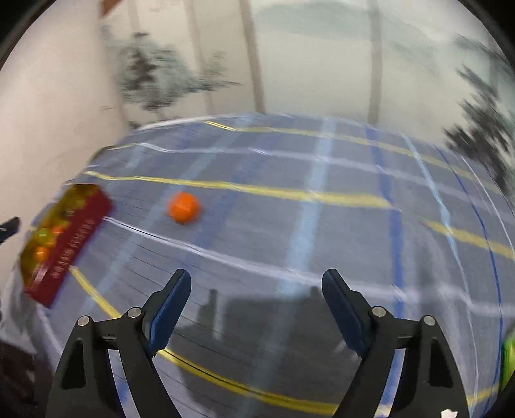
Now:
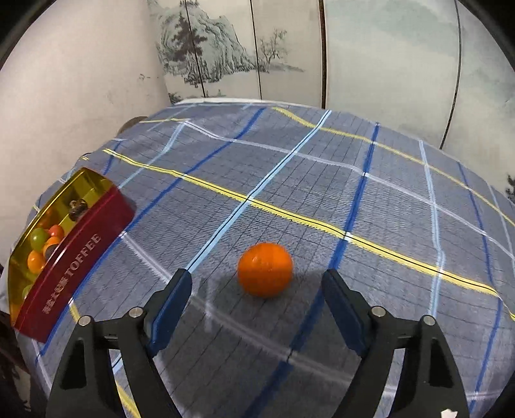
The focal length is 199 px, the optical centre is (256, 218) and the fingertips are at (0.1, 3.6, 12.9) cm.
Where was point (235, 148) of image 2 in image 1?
[180, 156]
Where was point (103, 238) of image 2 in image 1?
[92, 230]
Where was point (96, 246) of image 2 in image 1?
[87, 236]
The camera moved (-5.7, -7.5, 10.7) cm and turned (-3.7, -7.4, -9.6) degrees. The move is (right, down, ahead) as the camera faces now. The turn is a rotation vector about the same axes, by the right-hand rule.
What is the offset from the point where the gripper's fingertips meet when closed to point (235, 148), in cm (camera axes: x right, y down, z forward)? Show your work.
In image 1: (180, 156)
Lens distortion: too large to triangulate
Depth by eye ≈ 28.2 cm
Right of the camera ≈ -3.2 cm
Down from the camera ≈ -10.4 cm
From the fingertips = (right, down, depth) − fingertips = (-3.2, -10.4, 28.2) − (0.1, 3.6, 12.9) = (-3.3, -14.0, 15.3) cm
If I closed now, would that point be between the fingertips? no
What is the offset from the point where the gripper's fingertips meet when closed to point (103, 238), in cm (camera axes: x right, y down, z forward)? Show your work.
In image 1: (92, 230)
Lens distortion: too large to triangulate
Depth by eye ≈ 17.0 cm
Right of the camera ≈ -16.9 cm
Down from the camera ≈ 2.2 cm
From the fingertips = (right, down, depth) − fingertips = (-16.9, 2.2, 17.0) − (0.1, 3.6, 12.9) = (-17.0, -1.4, 4.1) cm
If I closed now, would that point be between the fingertips? no
